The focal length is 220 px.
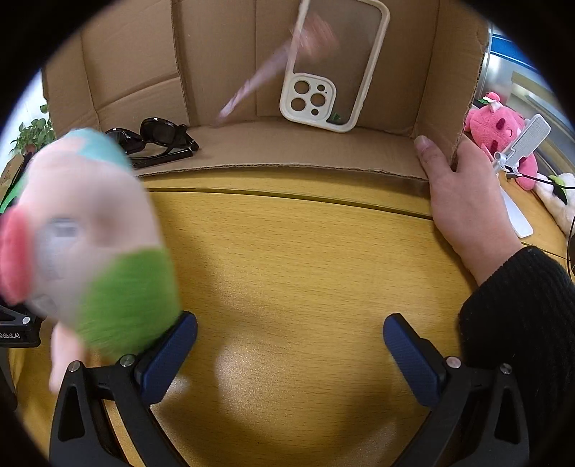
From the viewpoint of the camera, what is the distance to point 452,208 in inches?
4.55

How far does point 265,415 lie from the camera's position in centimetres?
8.1

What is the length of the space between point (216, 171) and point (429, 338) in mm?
204

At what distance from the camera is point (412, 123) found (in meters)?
0.179

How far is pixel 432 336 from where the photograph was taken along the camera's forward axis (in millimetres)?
101

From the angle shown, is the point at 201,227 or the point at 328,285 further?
the point at 201,227

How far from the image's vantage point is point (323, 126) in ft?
0.602

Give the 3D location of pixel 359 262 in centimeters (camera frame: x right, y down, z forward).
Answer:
(4.3, 0.8, 12.9)

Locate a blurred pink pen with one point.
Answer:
(266, 78)

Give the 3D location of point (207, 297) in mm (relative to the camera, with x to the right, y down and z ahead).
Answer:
(-46, 28, 118)

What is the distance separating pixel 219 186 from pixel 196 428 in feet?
0.549

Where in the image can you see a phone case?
(331, 68)

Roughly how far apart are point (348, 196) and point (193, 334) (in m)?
0.141

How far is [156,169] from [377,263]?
7.93 inches

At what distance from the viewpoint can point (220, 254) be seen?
133 millimetres

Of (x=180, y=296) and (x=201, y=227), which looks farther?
(x=201, y=227)

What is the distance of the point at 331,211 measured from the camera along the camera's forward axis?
15.3 cm

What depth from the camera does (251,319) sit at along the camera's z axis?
0.111 m

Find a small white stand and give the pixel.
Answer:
[521,143]

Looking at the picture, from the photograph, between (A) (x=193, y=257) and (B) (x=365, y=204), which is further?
(B) (x=365, y=204)

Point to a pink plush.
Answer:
(498, 139)
